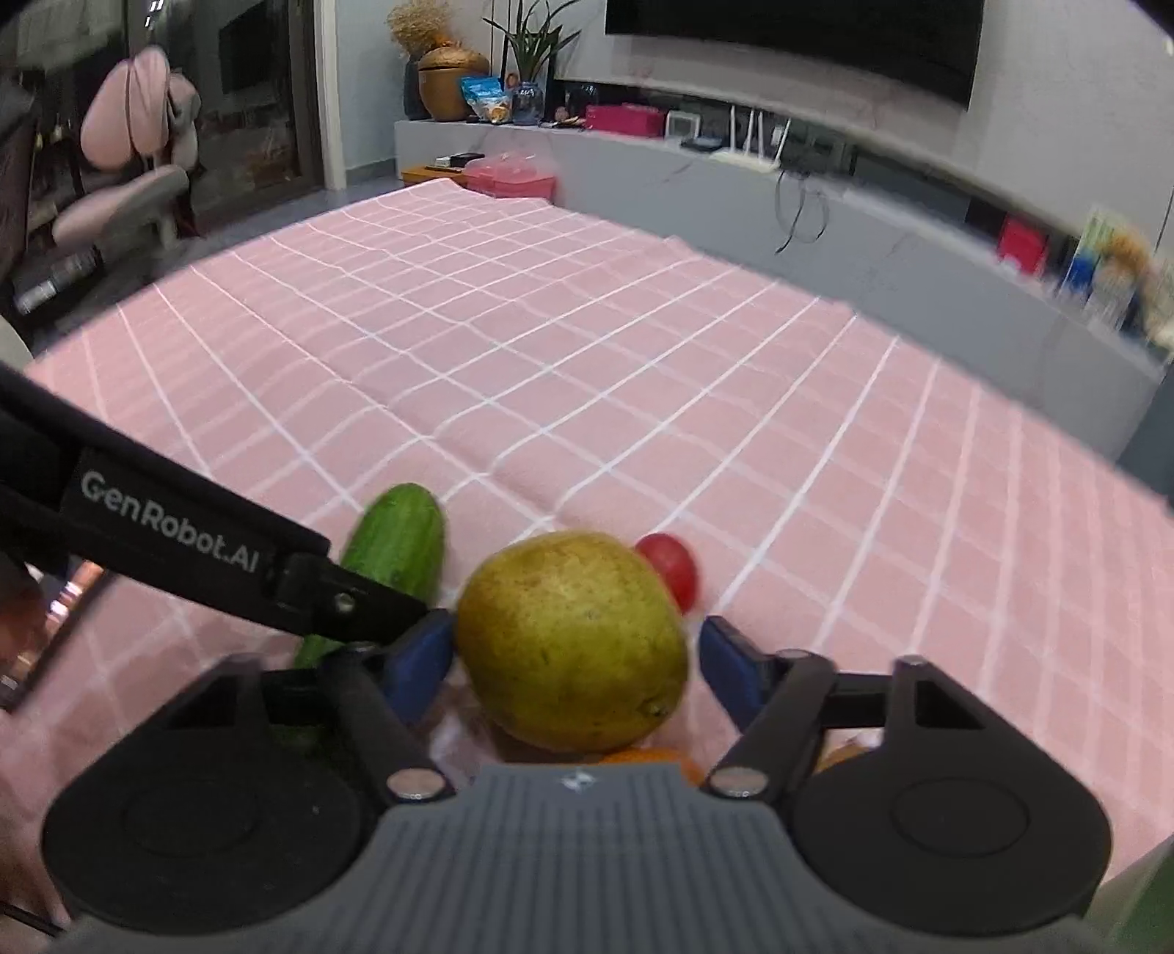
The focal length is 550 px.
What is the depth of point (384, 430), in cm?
25.8
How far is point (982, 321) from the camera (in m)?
1.108
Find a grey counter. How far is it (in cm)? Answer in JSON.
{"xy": [880, 242], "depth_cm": 118.8}
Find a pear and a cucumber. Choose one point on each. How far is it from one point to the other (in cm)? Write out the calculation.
Pear: at (571, 643), depth: about 11.1 cm
Cucumber: at (399, 547), depth: about 17.0 cm
Difference in the image plane: about 5.8 cm
Depth difference = 17.0 - 11.1 = 5.9 cm
Distance = sqrt(difference in the image plane^2 + depth difference^2) = sqrt(5.8^2 + 5.9^2) = 8.3 cm
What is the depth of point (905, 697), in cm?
7.0
